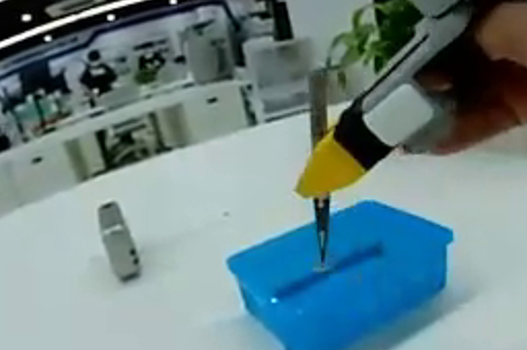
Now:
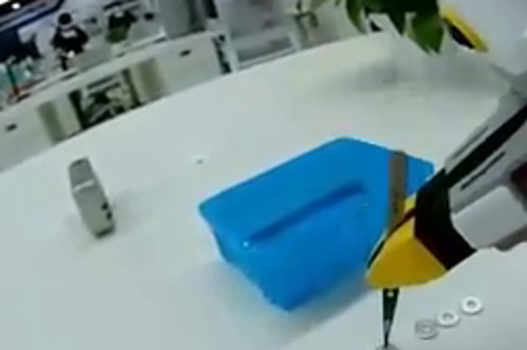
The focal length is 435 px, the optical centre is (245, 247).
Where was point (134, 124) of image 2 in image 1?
[160, 169]
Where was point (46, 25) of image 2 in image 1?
[76, 61]
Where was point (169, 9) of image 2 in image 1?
[199, 54]
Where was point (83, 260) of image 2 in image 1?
[106, 300]
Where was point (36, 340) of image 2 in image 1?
out of view
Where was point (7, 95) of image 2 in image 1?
[33, 127]
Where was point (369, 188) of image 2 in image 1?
[388, 250]
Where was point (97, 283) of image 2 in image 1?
[122, 325]
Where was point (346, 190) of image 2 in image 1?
[367, 252]
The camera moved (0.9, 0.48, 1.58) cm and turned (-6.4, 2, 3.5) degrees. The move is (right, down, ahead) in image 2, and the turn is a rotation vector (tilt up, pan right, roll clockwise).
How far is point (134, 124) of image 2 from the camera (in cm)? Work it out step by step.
In image 1: (160, 169)
Lens distortion: too large to triangulate
Estimated depth ~ 92.7 cm
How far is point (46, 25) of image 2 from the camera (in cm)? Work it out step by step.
In image 1: (76, 61)
Lens distortion: too large to triangulate
Estimated depth ~ 442.5 cm
